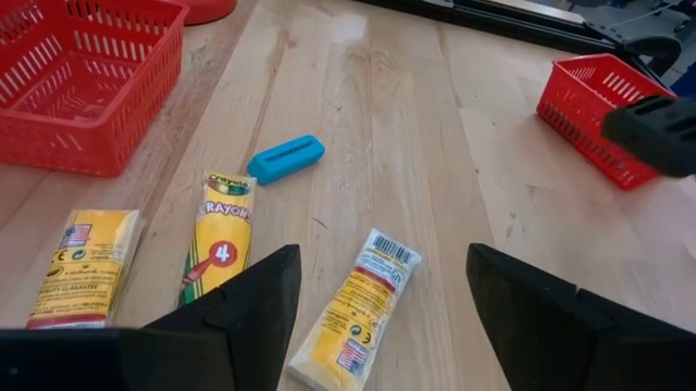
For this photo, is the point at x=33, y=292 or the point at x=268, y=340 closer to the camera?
the point at x=268, y=340
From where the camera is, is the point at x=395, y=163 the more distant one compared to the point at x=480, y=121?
no
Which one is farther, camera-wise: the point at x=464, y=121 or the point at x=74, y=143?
the point at x=464, y=121
